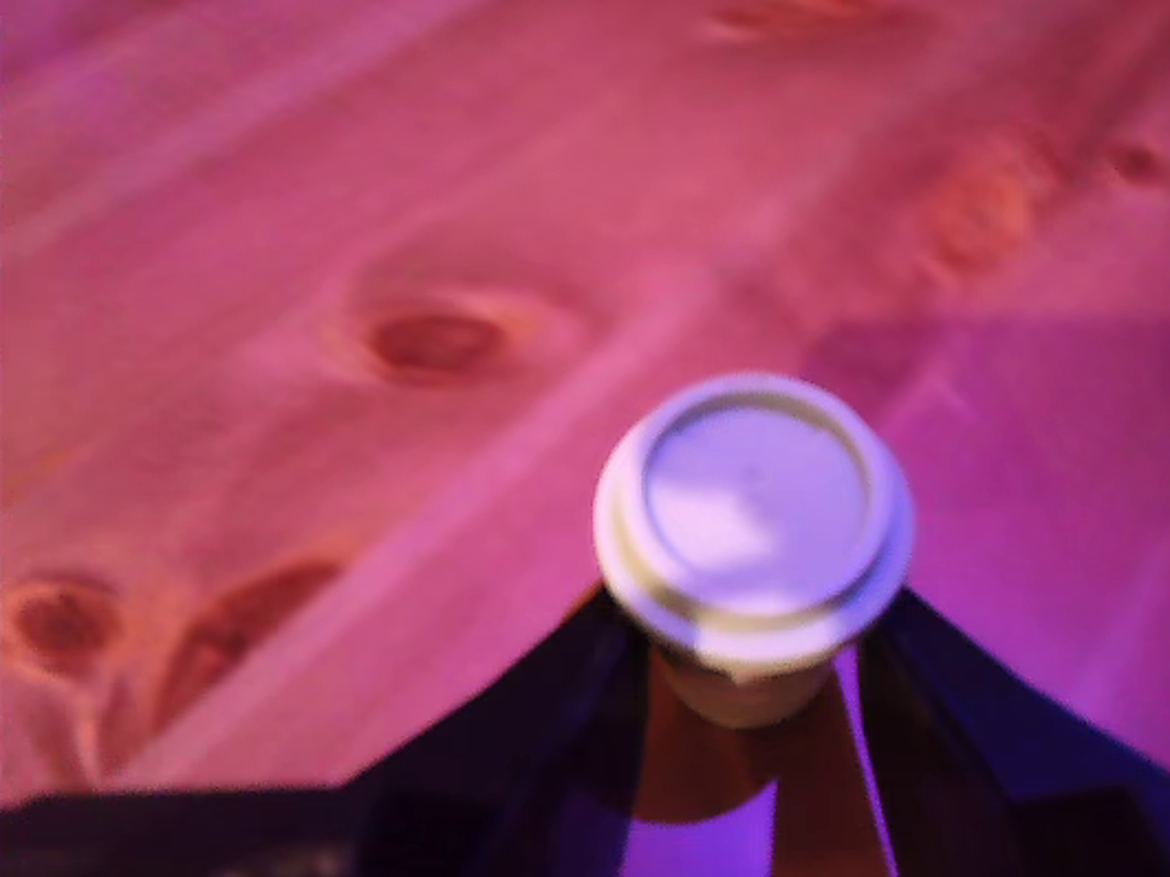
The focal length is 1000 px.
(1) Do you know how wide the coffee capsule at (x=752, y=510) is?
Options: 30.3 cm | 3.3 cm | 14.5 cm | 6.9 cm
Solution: 3.3 cm
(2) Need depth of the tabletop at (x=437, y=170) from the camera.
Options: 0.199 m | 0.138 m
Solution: 0.199 m
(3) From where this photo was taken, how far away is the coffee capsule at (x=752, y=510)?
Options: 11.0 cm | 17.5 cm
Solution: 11.0 cm
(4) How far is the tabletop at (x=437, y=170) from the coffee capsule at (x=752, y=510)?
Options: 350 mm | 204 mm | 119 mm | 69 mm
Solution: 119 mm
